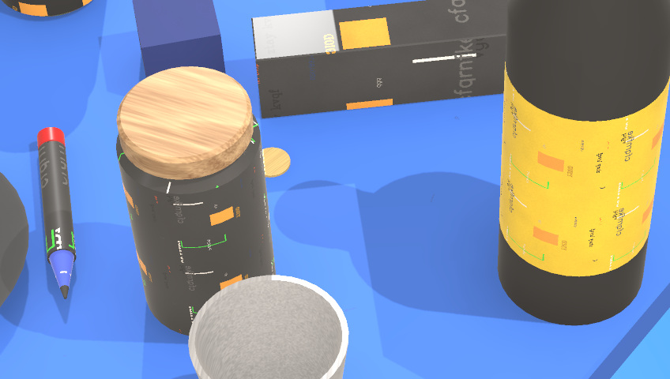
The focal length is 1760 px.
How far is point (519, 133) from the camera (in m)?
0.82
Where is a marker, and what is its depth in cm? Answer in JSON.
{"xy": [57, 204], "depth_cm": 95.0}
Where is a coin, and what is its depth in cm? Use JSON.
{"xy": [275, 162], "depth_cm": 98.2}
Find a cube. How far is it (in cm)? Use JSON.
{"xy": [178, 35], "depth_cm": 99.1}
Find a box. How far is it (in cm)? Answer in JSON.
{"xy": [379, 55], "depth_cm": 97.9}
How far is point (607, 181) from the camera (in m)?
0.82
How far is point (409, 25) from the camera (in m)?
0.98
